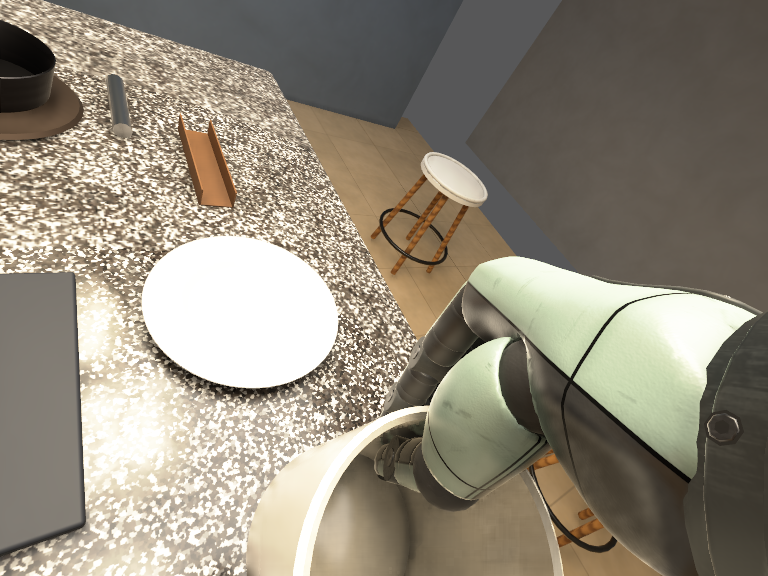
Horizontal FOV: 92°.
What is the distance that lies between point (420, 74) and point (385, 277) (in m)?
2.40

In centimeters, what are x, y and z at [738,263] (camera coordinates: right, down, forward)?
(272.7, -18.8, 286.0)

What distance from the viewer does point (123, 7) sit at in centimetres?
232.0

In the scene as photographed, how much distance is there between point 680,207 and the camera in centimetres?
312.0

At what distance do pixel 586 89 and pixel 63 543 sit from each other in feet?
15.00

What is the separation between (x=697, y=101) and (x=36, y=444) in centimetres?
422.6

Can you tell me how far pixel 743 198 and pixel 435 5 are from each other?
286.9cm

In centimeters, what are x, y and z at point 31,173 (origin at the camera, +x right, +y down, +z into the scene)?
(-48.7, -15.8, 51.3)

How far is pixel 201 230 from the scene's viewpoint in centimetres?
58.9

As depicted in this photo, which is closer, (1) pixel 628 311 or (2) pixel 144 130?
(1) pixel 628 311

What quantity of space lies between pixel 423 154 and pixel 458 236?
127.8 centimetres

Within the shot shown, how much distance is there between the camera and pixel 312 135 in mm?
3021

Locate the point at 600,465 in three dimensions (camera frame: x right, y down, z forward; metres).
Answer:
(0.034, 0.028, 0.059)

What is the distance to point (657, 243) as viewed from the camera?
3.26 meters

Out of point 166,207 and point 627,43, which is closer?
point 166,207

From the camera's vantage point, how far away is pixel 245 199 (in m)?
0.68

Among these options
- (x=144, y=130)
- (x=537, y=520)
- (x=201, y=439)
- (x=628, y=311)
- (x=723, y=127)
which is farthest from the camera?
(x=723, y=127)

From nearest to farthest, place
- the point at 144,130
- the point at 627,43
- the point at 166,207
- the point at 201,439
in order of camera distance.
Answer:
the point at 201,439 < the point at 166,207 < the point at 144,130 < the point at 627,43

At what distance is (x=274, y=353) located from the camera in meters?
0.50

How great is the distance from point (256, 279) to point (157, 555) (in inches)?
13.70

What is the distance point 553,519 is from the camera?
4.847 feet

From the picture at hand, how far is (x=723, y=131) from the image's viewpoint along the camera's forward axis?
2.89 m

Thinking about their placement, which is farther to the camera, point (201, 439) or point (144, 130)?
point (144, 130)
